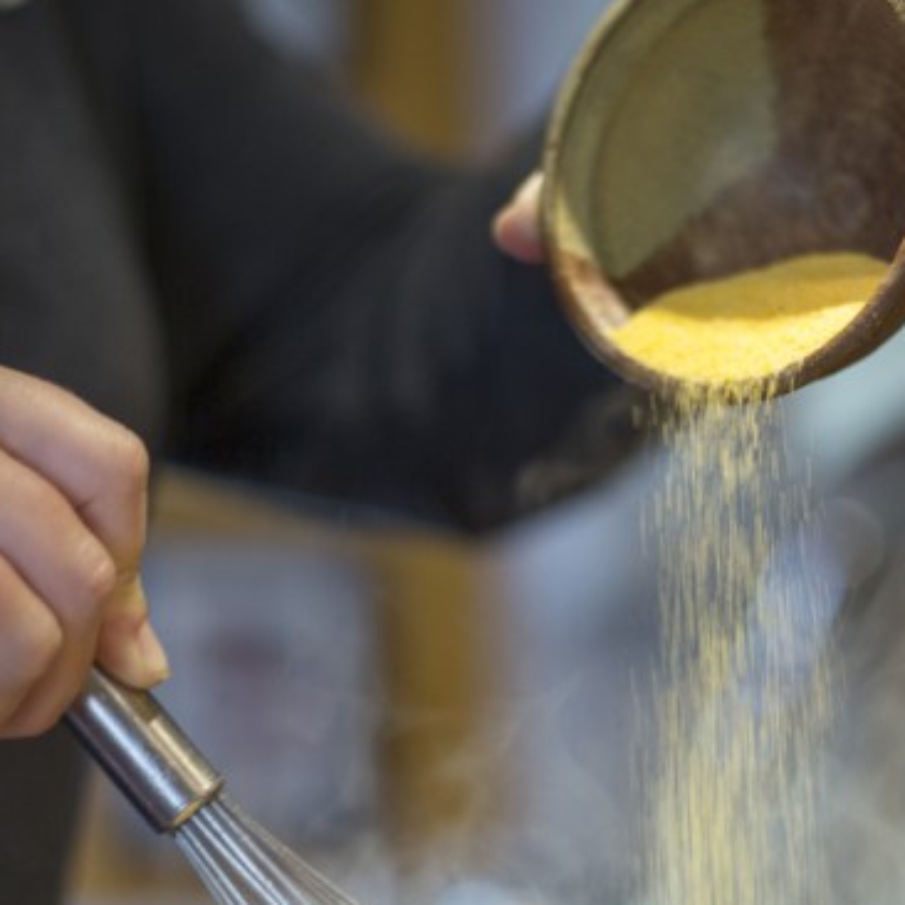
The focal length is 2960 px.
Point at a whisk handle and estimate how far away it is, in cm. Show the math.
Pixel: (142, 752)
Opposite edges: (85, 691), (196, 809)
Span in the image = sqrt((196 - 85)**2 + (809 - 691)**2) = 162 px
Physical span ~ 3.6 cm
Depth = focal length * physical span / span in the image = 2960 * 3.6 / 162 = 65.8 cm
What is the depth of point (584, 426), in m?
0.979
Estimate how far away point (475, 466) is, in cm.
101.7
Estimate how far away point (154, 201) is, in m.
1.048
